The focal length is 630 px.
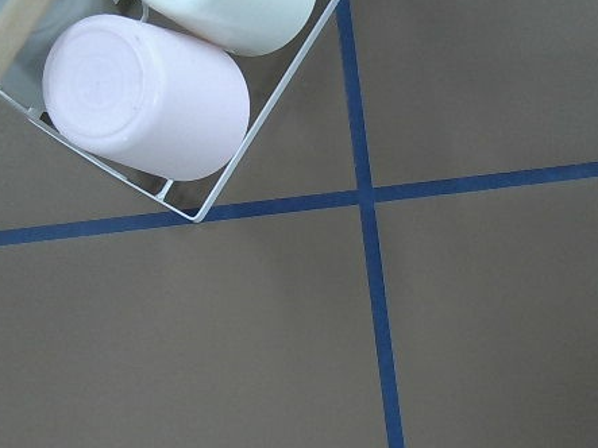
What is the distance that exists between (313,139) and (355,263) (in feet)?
0.286

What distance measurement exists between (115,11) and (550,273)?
11.72 inches

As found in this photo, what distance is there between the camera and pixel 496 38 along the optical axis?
42.2 cm

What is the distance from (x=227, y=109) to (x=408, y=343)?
0.191 meters

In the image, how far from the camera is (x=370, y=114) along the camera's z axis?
42.0 centimetres

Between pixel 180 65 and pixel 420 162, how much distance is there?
0.635 ft

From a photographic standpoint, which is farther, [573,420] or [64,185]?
[64,185]

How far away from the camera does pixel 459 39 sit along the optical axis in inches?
16.65

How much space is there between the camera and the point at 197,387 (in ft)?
1.320

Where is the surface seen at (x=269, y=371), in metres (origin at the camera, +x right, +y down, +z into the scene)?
(-0.019, 0.095, 0.401)

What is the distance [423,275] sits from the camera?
404 millimetres

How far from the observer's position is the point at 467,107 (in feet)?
1.367

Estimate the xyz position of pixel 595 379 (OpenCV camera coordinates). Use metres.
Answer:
(0.187, 0.098, 0.389)

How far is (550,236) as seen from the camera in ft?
1.321

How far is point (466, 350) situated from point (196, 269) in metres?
0.182

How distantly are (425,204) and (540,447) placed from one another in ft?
0.553

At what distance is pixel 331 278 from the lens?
0.407 meters

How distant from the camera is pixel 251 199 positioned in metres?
0.417

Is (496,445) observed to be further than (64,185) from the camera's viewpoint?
No

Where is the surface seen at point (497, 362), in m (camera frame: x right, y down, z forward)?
(0.126, 0.088, 0.394)
